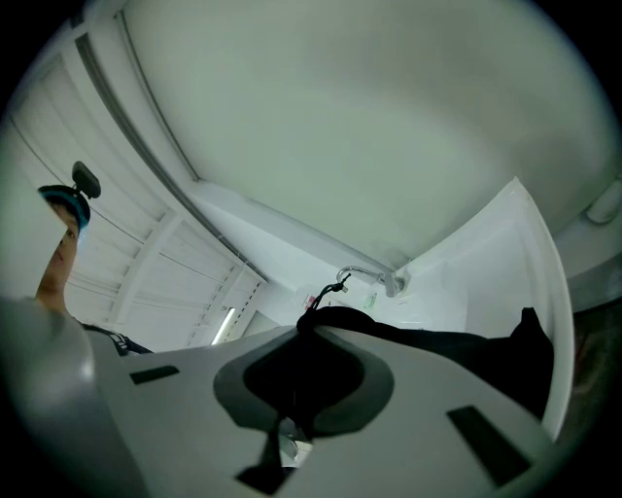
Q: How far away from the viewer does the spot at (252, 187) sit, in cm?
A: 84.1 cm
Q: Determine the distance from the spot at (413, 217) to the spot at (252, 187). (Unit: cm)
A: 87.1 cm
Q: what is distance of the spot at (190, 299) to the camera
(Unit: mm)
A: 2037 mm
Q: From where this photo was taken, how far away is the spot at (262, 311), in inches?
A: 169.2 in
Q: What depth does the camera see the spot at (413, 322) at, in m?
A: 0.503 m
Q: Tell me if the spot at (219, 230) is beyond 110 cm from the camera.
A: Yes
